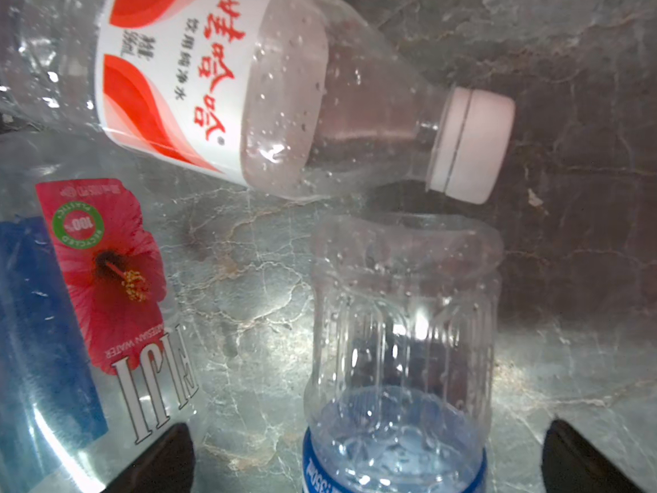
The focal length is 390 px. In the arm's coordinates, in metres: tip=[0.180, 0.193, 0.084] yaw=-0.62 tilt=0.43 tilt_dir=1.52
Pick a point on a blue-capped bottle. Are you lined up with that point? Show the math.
Blue-capped bottle: pixel (376, 468)
Spot straight below the gripper: (375, 401)
Gap right in the picture ≈ 0.001 m
Gap up in the picture ≈ -0.018 m
Picture right, in the arm's axes = (cos(yaw), sin(yaw)) = (cos(-0.62), sin(-0.62)) = (0.814, -0.581)
Picture up, in the arm's axes = (-sin(yaw), cos(yaw)) = (0.581, 0.814)
Move = gap right · picture right + gap up · picture up = 0.001 · (0.814, -0.581) + (-0.018) · (0.581, 0.814) = (-0.010, -0.015) m
Target = tip + move = (0.180, 0.193) + (-0.010, -0.015) = (0.170, 0.178) m
Distance to move = √((-0.010)² + (-0.015)²) = 0.018 m
Lined up (within 0.02 m)? 0.018 < 0.02, so yes
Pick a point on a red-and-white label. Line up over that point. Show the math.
Red-and-white label: pixel (181, 11)
Spot straight below the gripper: (375, 401)
Gap right in the picture ≈ -0.054 m
Gap up in the picture ≈ 0.104 m
Picture right, in the arm's axes = (cos(yaw), sin(yaw)) = (cos(-0.62), sin(-0.62)) = (0.814, -0.581)
Picture up, in the arm's axes = (-sin(yaw), cos(yaw)) = (0.581, 0.814)
Move = gap right · picture right + gap up · picture up = -0.054 · (0.814, -0.581) + 0.104 · (0.581, 0.814) = (0.016, 0.116) m
Target = tip + move = (0.180, 0.193) + (0.016, 0.116) = (0.196, 0.309) m
Distance to move = √(0.016² + 0.116²) = 0.117 m
Already lined up (within 0.02 m)? 0.117 ≥ 0.02, so no
